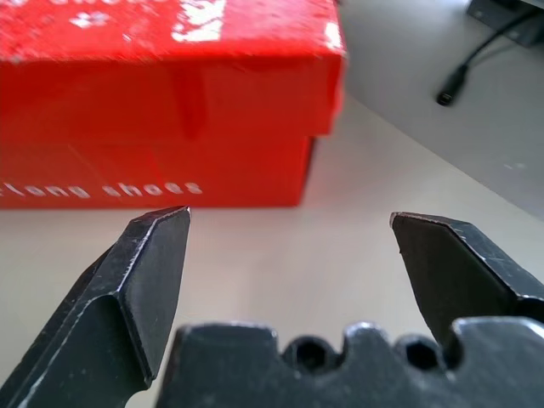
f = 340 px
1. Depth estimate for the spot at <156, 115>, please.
0.110 m.
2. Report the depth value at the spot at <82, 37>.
0.100 m.
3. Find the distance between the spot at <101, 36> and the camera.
0.100 m.
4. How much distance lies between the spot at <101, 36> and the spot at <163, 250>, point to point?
0.070 m.
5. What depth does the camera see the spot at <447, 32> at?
0.245 m.
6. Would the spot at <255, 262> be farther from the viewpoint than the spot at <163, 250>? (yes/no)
Yes.
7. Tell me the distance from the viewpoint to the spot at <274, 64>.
0.095 m.
